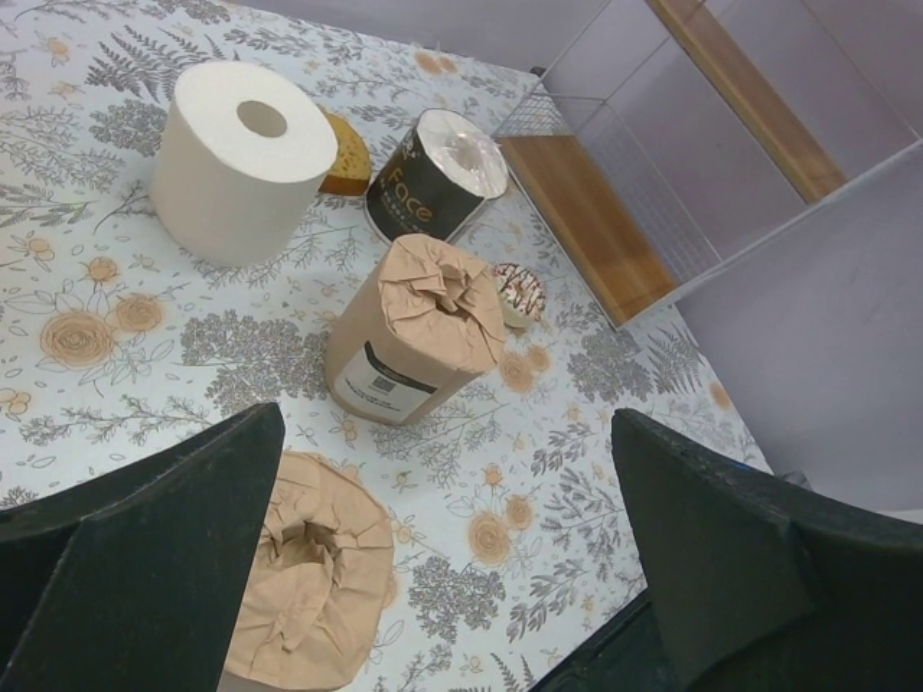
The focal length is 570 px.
how much further forward from fingertips to the bread slice
Reply in plain English.
=> Projected onto the approach axis, the distance from the fingertips to the bread slice comes to 0.38 m.
how much further forward from fingertips to the tall white roll
Reply in plain English.
=> Projected onto the approach axis, the distance from the fingertips to the tall white roll comes to 0.26 m.
How far is the bread slice laterally from where the fingertips are? Reply in plain English.
=> Compared with the fingertips, the bread slice sits off to the side by 0.10 m left.
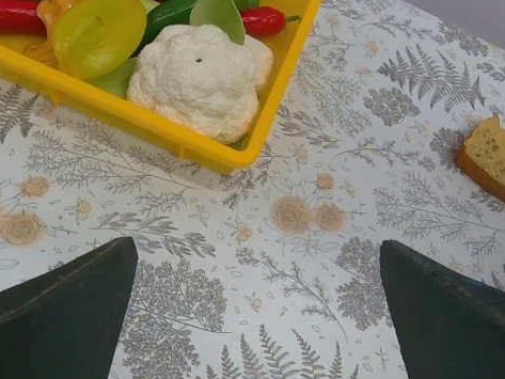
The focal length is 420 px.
how much further forward from fingertips to the bread slice
Reply in plain English.
=> Projected onto the approach axis, the distance from the fingertips to the bread slice comes to 0.26 m.
How far is the bread slice laterally from where the fingertips are? Reply in plain English.
=> Compared with the fingertips, the bread slice sits off to the side by 0.27 m right.
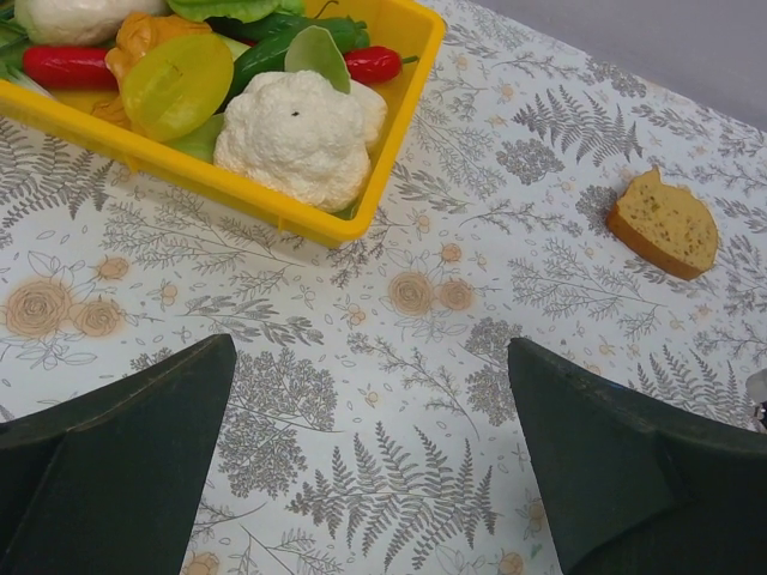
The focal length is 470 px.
how much further forward from fingertips to the bread slice
Reply in plain English.
=> Projected onto the approach axis, the distance from the fingertips to the bread slice comes to 0.27 m.
How far is the bread slice laterally from where the fingertips are? Reply in plain English.
=> Compared with the fingertips, the bread slice sits off to the side by 0.28 m right.
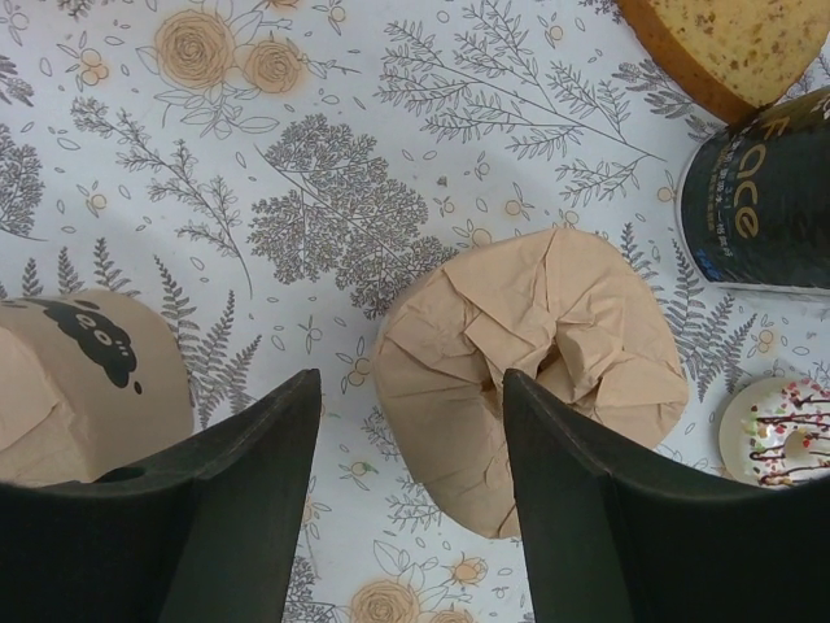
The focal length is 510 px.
how much further forward from fingertips to the doughnut near (x=773, y=440)
Reply in plain English.
=> Projected onto the approach axis, the distance from the fingertips to the doughnut near (x=773, y=440) comes to 0.04 m.
How far is the bread slice laterally from where the fingertips are? Reply in plain English.
=> Compared with the fingertips, the bread slice sits off to the side by 0.16 m right.
